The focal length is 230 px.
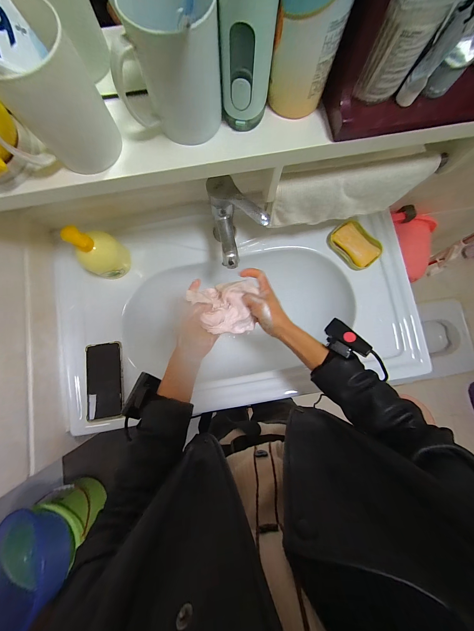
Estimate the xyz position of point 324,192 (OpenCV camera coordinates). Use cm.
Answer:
(14.3, -20.0, 37.8)

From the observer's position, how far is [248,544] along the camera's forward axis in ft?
0.55

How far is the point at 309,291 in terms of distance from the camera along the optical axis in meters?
0.65

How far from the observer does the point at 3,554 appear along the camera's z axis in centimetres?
87.8

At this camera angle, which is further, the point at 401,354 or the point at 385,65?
the point at 401,354

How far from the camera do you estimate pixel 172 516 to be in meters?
0.22

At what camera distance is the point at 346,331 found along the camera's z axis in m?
0.35

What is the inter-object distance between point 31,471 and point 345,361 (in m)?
0.57

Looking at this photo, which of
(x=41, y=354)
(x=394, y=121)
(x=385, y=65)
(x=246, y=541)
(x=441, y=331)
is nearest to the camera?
(x=246, y=541)

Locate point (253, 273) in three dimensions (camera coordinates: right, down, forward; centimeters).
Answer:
(2.9, -7.6, 42.3)

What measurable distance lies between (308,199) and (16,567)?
1.59 m

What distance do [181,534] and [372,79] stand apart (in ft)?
1.56

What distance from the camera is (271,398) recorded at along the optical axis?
1.718 feet

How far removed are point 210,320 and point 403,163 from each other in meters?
0.39

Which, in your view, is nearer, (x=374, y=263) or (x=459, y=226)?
(x=374, y=263)

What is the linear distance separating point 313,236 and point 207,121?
0.40 meters

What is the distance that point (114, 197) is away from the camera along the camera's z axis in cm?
49.3

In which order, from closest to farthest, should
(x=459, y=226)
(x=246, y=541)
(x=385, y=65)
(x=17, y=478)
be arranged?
(x=246, y=541), (x=385, y=65), (x=17, y=478), (x=459, y=226)

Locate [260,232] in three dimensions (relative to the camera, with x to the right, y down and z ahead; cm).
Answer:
(5.5, -19.9, 55.5)

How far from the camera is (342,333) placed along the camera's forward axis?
0.35 meters

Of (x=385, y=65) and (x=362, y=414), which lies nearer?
(x=385, y=65)

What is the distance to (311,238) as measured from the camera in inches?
23.27

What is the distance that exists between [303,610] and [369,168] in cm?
47.5
